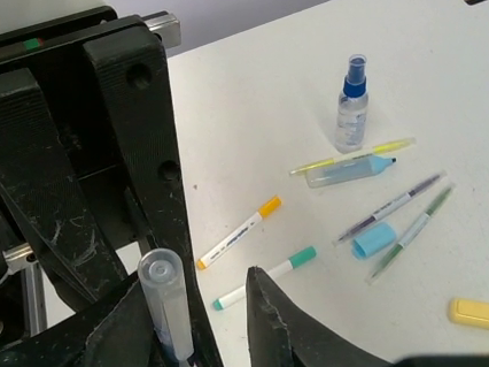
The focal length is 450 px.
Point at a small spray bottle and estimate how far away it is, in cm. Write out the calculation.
Location: (352, 98)
Edges: (338, 102), (367, 105)
Apparent size = sqrt((367 - 338)**2 + (105 - 102)**2) = 29 px
Actual size ~ 3.0 cm
Depth = focal length * actual size / apparent size = 450 * 3.0 / 29 = 46.6 cm
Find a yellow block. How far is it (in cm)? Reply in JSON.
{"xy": [465, 312], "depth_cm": 41.7}
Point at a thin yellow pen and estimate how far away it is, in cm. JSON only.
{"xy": [394, 145], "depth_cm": 53.6}
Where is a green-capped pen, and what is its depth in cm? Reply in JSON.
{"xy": [419, 224], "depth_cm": 48.0}
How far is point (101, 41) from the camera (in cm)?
12.9
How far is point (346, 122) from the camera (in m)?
0.50
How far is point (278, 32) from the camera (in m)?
0.67
